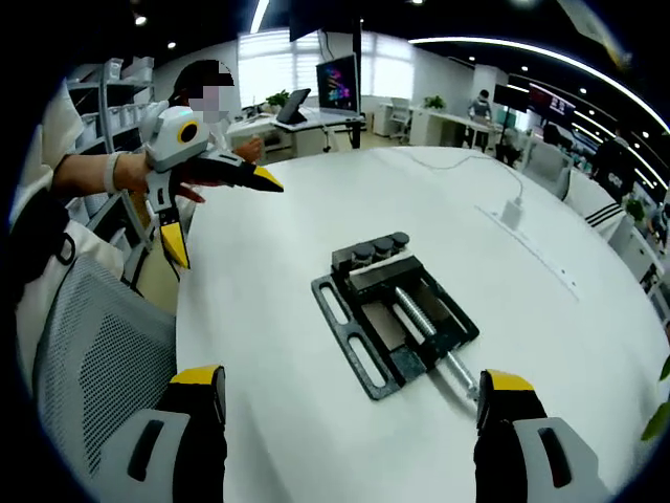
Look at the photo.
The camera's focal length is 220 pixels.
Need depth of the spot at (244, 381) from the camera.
Approximately 7 in.
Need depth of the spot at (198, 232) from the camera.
Approximately 14 in.
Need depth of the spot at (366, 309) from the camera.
Approximately 8 in.
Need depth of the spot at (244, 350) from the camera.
Approximately 8 in.
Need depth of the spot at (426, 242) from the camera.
Approximately 13 in.
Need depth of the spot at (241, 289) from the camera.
Approximately 10 in.
